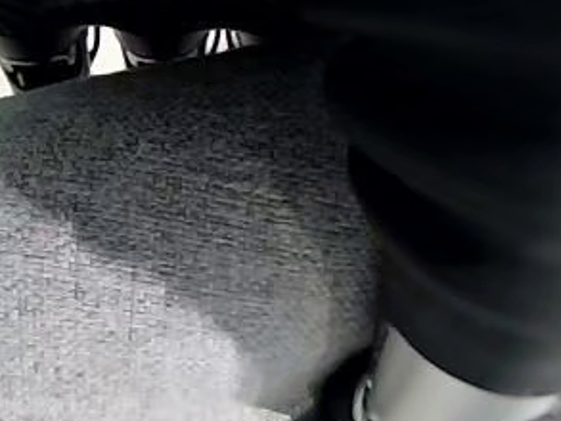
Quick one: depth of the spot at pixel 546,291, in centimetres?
Roughly 6.6cm from the viewpoint.
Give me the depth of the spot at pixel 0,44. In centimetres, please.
The spot at pixel 0,44 sits about 10.1cm away.
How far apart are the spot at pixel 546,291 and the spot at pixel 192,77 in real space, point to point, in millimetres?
approx 52mm
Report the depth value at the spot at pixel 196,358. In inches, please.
That's 3.0in.
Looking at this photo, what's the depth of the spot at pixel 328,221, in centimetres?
Around 7.7cm.
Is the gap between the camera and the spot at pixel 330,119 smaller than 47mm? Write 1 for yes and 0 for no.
0
